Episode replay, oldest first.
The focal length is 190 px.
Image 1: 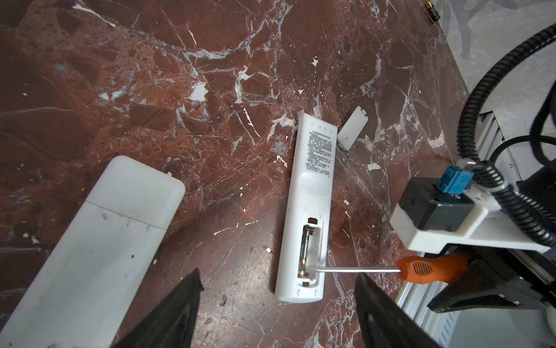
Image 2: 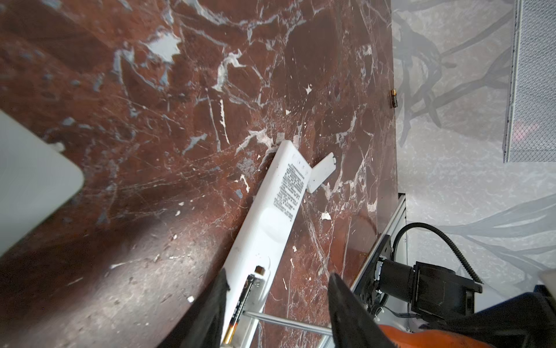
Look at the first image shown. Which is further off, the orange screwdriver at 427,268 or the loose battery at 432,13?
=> loose battery
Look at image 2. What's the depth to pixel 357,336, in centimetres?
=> 6.0
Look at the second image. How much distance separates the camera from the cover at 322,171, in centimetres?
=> 25.0
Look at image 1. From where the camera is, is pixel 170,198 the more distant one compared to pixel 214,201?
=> no
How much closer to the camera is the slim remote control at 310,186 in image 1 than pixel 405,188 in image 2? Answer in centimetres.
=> 42.6
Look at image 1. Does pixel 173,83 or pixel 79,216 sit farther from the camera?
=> pixel 173,83
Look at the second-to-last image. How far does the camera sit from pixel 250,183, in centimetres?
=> 19.7
